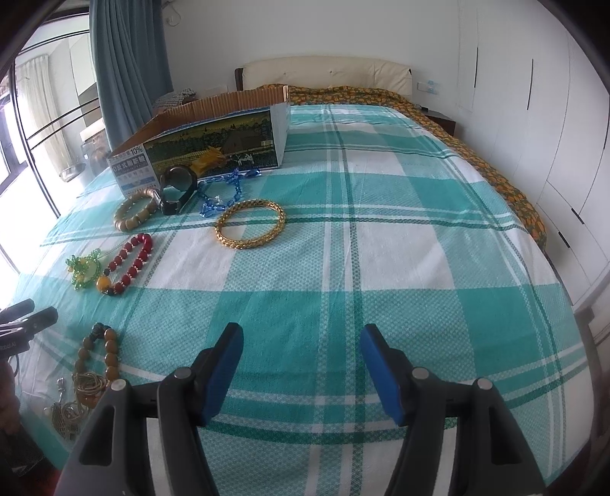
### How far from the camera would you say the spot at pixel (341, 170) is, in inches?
about 10.7 in

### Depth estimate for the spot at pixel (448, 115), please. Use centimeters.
about 188.6 cm

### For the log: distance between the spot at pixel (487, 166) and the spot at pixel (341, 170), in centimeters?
about 121.5 cm

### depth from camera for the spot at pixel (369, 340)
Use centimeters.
about 10.1 cm

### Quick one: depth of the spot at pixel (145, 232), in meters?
about 0.226 m

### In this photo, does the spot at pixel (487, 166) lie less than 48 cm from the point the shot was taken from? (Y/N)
N

